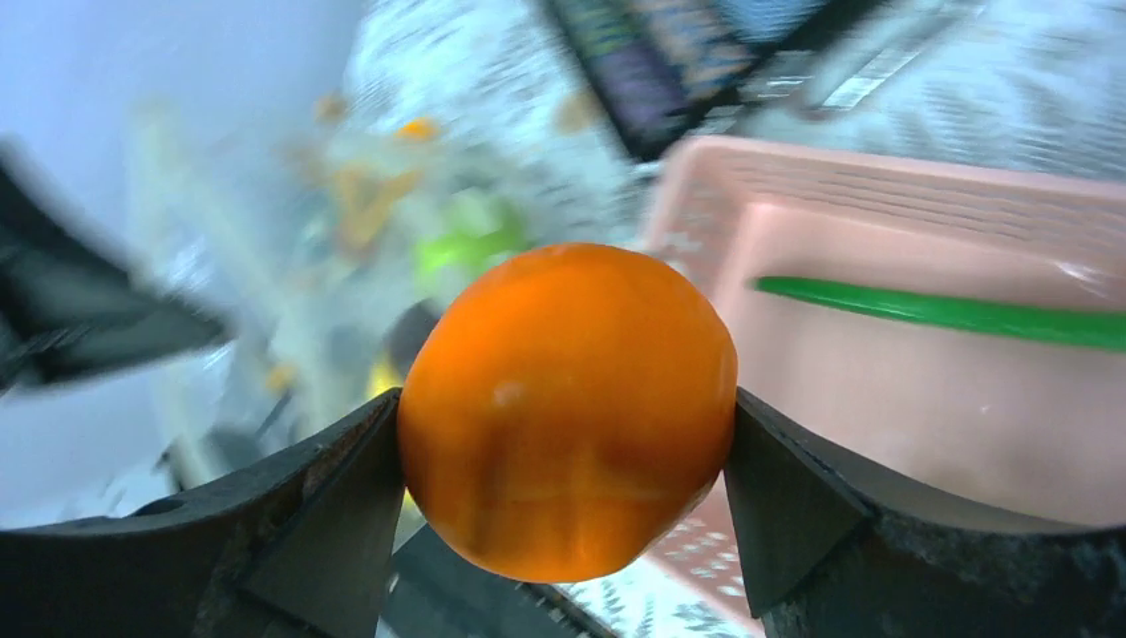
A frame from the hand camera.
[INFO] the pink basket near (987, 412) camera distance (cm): 27.2
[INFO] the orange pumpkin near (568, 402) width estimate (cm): 7.2
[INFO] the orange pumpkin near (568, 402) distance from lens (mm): 103
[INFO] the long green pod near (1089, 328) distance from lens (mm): 243
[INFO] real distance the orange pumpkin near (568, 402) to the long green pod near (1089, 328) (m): 0.264
